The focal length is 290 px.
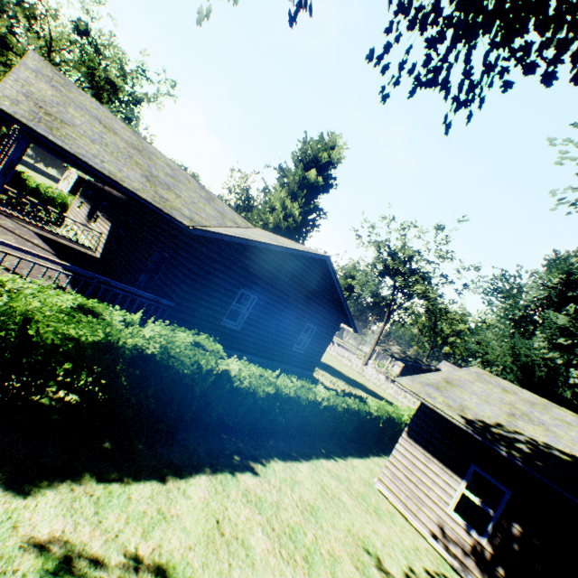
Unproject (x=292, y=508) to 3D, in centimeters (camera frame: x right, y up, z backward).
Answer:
(7, -508, -668)

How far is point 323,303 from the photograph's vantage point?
1531 cm

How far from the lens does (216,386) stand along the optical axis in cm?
741

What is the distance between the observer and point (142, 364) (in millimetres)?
5711

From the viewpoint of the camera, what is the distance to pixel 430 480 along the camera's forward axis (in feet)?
30.0

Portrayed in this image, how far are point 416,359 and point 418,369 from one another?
450 cm

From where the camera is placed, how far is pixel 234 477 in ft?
21.7

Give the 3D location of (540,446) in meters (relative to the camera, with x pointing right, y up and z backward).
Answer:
(6.93, -4.34, -7.96)

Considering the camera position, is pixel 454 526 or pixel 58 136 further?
pixel 454 526

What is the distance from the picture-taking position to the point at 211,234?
29.3ft

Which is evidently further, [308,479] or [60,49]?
[60,49]

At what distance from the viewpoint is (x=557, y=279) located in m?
18.7

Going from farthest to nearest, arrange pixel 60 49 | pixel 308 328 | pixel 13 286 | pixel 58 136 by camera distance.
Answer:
pixel 60 49
pixel 308 328
pixel 58 136
pixel 13 286

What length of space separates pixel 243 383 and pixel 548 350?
20634 mm

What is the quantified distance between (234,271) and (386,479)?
9022 mm

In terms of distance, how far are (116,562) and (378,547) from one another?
20.2 feet

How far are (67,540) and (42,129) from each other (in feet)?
23.2

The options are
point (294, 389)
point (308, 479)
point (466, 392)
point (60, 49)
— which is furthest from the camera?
point (60, 49)

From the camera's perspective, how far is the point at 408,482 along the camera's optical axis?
31.2 feet

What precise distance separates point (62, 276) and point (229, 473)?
8.21 meters

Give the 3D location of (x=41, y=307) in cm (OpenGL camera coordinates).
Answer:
(-410, -31, -480)

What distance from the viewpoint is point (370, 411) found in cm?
1368

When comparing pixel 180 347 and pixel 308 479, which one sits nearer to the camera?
pixel 180 347
